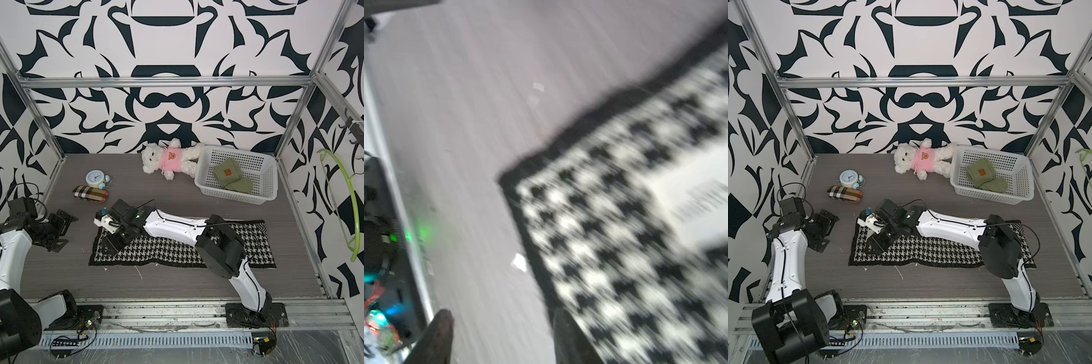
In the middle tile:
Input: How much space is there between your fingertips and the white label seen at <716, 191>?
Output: Estimated at 0.127 meters.
